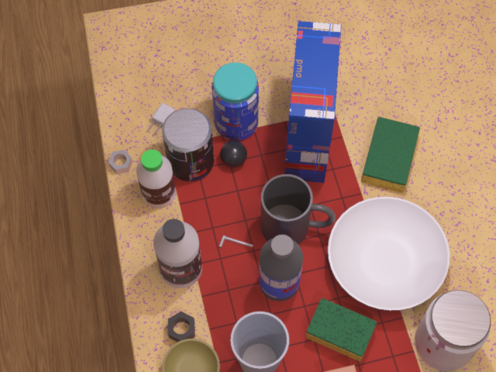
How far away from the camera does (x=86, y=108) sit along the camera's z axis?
2.230 m

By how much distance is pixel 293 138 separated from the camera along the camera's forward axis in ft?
4.379

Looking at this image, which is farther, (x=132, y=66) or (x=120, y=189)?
(x=132, y=66)

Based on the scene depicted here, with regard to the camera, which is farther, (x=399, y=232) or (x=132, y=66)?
(x=132, y=66)

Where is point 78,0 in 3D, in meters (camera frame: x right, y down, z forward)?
(-0.431, -0.473, 2.365)

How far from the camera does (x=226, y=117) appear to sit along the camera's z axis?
4.665 feet

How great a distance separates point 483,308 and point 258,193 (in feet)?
1.293

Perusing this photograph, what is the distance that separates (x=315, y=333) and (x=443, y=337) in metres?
0.188

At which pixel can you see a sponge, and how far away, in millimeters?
[390,154], 1442 millimeters

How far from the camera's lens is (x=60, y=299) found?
2.024 m

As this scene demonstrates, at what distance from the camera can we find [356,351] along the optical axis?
4.298 ft

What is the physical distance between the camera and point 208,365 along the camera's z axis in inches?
52.32

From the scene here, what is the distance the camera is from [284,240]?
1255mm

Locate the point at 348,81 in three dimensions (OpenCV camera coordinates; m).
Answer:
(0.166, -0.173, 1.538)

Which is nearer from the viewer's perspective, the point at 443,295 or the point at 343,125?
the point at 443,295

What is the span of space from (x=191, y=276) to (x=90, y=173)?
86.6 centimetres

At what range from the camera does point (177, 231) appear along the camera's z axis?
125.7cm

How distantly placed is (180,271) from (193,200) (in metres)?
0.161
